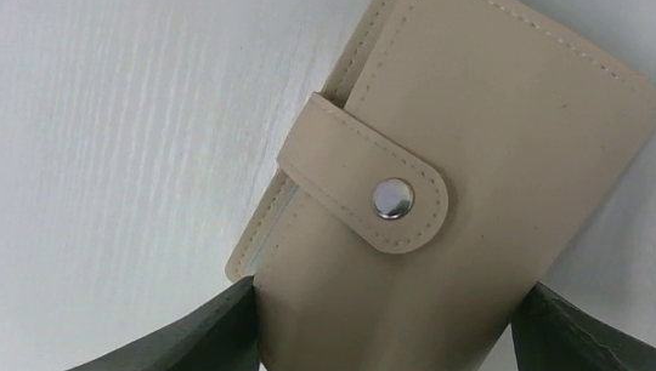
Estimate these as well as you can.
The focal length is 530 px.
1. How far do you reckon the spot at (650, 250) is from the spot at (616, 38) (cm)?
5.8
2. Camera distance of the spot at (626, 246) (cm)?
13.6
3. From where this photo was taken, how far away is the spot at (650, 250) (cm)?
13.4
